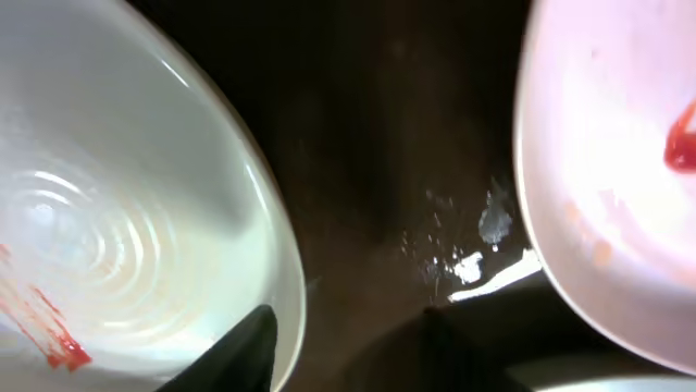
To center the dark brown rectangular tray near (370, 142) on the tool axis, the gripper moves 0.7 centimeters to the right and 4.3 centimeters up.
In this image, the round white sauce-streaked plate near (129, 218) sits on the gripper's left.
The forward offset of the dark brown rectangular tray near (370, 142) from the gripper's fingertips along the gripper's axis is 2.7 centimeters.
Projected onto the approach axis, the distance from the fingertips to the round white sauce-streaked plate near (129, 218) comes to 2.9 centimeters.
